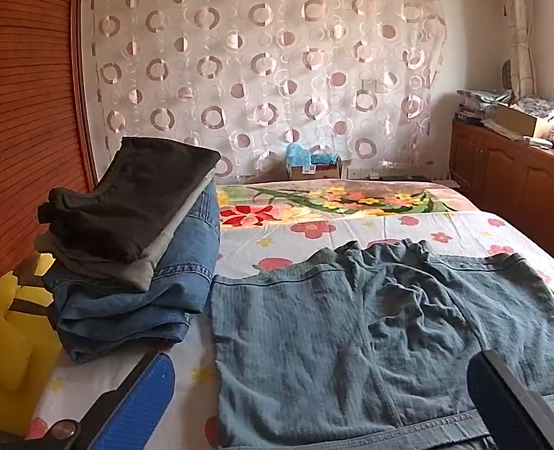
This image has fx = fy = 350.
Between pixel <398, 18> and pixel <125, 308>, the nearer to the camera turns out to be pixel <125, 308>.
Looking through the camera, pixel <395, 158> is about 206 centimetres away.
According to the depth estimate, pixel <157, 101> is 191 centimetres from the camera.
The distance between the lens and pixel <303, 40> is 181 centimetres.
